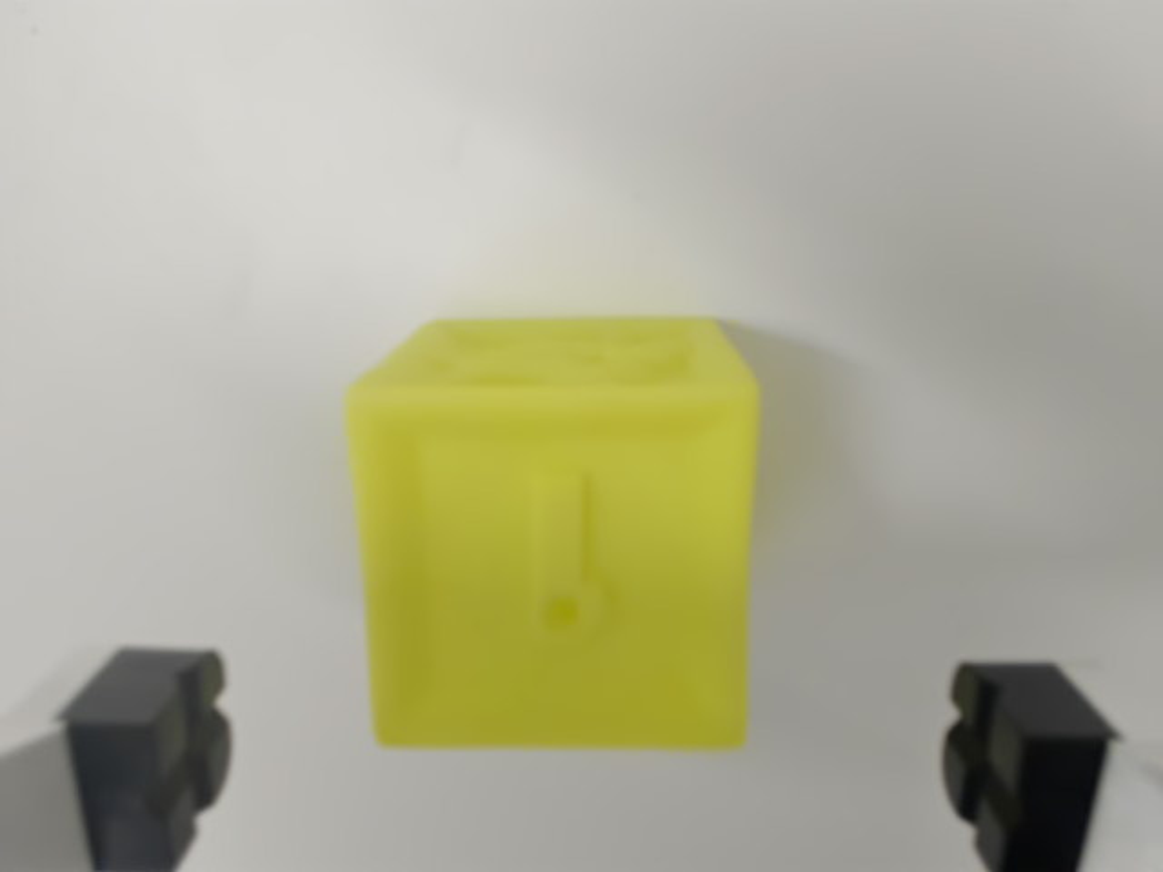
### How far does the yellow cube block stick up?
2 inches

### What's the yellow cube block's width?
2 inches

